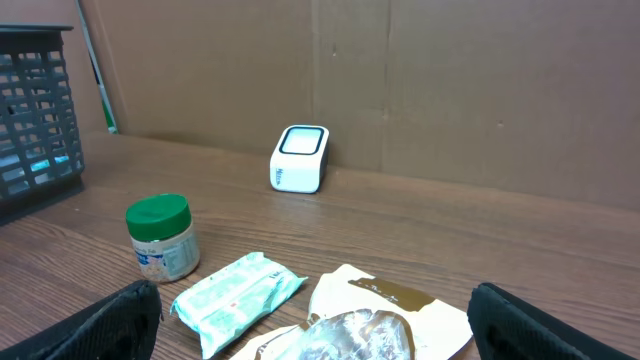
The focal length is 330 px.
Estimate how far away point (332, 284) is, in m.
0.339
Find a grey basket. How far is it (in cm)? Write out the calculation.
Pixel: (41, 151)
Edge pixels: (41, 192), (42, 25)
Apparent size = sqrt((42 - 41)^2 + (192 - 25)^2) = 167 px
Physical size: about 27.3 cm
Distance = focal length * physical size / apparent size = 330 * 27.3 / 167 = 53.9 cm
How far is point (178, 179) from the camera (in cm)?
64.7
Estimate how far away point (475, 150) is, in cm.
56.6
